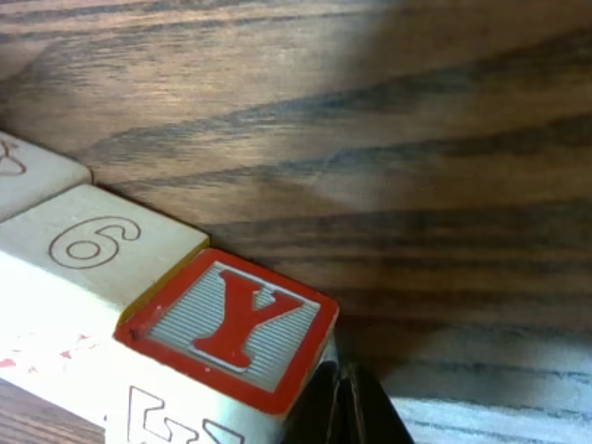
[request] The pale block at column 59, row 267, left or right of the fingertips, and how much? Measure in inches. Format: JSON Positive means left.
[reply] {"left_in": 1.9}
